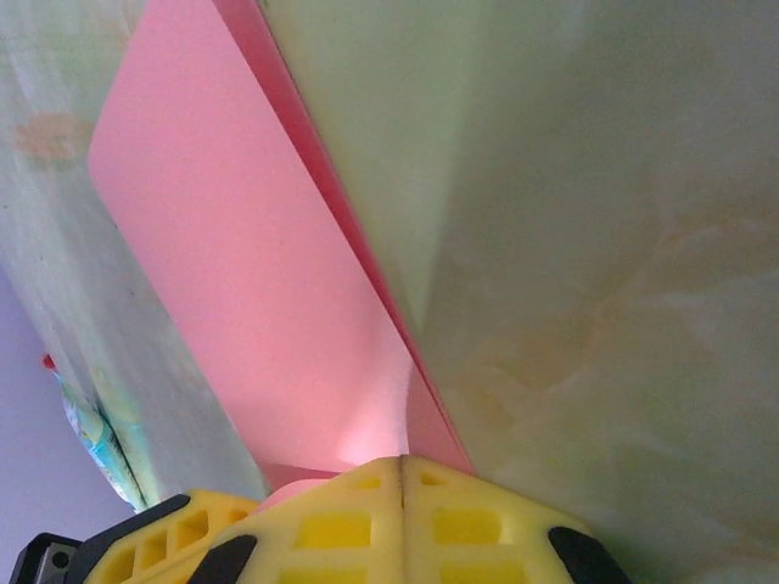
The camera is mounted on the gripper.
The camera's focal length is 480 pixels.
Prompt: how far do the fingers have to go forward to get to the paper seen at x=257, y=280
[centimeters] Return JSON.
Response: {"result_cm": 3.0}

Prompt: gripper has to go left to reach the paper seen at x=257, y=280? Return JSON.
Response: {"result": true}

